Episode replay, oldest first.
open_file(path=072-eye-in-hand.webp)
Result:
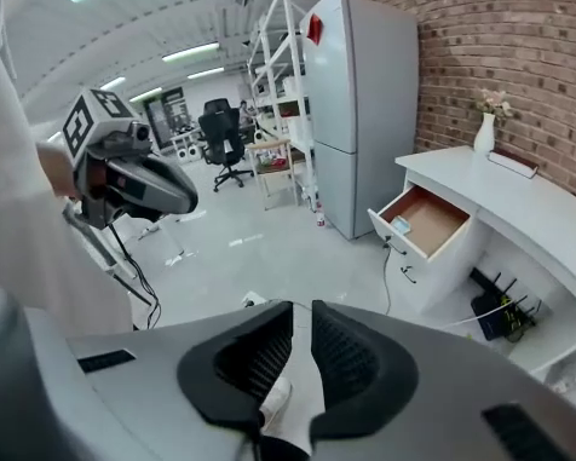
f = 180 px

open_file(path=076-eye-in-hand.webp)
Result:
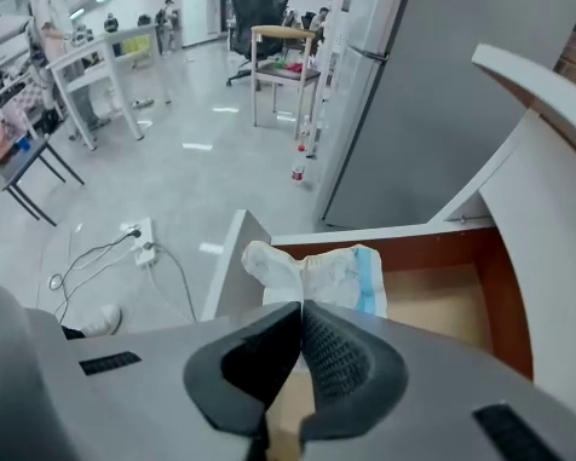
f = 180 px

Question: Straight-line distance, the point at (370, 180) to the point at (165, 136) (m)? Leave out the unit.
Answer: 1.64

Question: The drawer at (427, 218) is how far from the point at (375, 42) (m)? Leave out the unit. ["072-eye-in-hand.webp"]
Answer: 1.02

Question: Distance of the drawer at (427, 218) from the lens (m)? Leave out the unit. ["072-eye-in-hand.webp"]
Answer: 0.75

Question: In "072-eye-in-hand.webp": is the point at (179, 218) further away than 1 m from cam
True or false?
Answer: true

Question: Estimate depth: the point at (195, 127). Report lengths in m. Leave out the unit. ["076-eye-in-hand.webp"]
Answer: 1.37

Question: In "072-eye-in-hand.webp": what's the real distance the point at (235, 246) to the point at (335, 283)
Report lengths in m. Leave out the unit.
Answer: 0.99

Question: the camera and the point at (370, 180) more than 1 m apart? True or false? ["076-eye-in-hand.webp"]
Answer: false

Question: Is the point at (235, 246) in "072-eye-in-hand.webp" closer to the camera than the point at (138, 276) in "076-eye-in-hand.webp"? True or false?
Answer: false

